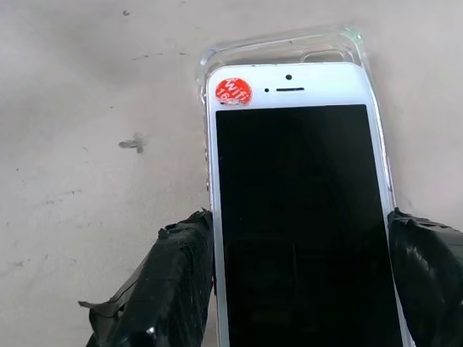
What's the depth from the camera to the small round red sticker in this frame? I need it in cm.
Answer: 11 cm
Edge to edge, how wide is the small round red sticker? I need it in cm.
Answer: 1 cm
